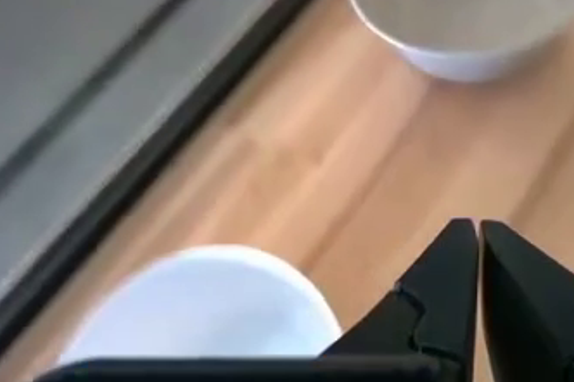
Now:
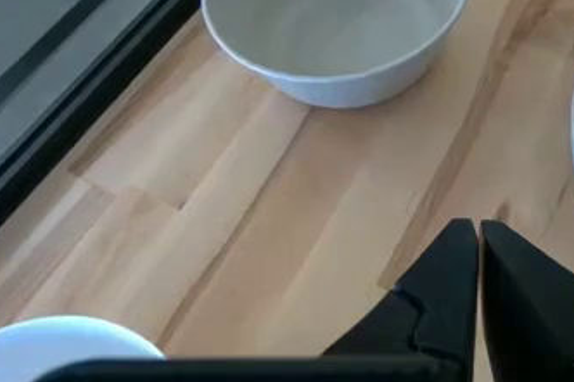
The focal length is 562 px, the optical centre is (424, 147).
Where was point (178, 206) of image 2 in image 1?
[317, 163]
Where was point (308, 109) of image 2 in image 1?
[433, 81]
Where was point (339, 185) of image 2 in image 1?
[461, 154]
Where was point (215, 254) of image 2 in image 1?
[348, 207]
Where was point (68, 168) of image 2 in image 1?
[223, 122]
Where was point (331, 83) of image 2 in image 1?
[463, 60]
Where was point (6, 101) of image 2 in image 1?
[135, 52]
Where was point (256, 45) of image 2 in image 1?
[389, 19]
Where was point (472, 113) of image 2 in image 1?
out of view
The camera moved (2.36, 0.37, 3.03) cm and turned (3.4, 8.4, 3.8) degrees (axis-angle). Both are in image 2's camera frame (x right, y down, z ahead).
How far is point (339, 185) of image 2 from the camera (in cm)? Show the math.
Same point in image 1: (461, 154)
Lens distortion: small
With the camera's turn undone = (461, 154) rotated by (-3.4, -8.4, -3.8) degrees = (380, 188)
Disparity in x = 380 - 339 = 41 px
Pixels from centre = 380 - 424 = -44 px
Depth = (focal length * move right - pixels from centre * move ahead) / disparity = (562 * 2.36 - (-44) * 3.03) / 41 = (1326.32 - (-133.32)) / 41 = 1459.64 / 41 = 35.6 cm
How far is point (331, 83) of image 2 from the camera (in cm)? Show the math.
Same point in image 1: (463, 60)
Lens distortion: small
With the camera's turn undone = (463, 60) rotated by (-3.4, -8.4, -3.8) degrees = (376, 94)
Disparity in x = 376 - 331 = 45 px
Pixels from centre = 376 - 424 = -48 px
Depth = (focal length * move right - pixels from centre * move ahead) / disparity = (562 * 2.36 - (-48) * 3.03) / 45 = (1326.32 - (-145.44)) / 45 = 1471.76 / 45 = 32.7 cm
